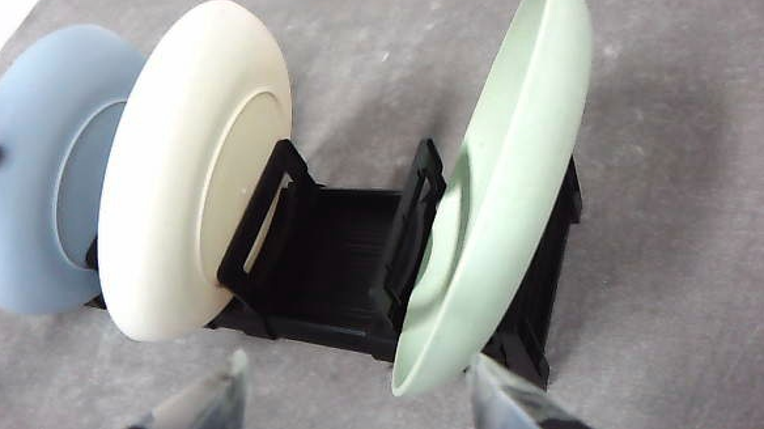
How much higher or lower than the tool line is the blue plate at pixel (52, 110), as seen by the wrist camera in millimetres? Tell me briefly. -> The blue plate at pixel (52, 110) is 29mm up.
Is the blue plate at pixel (52, 110) on the left or right of the gripper as seen in the photo? Tell me briefly. -> Looks like left.
If the gripper moves 100mm in the direction it points, is it still short of the blue plate at pixel (52, 110), or not? Answer yes or no. -> Yes
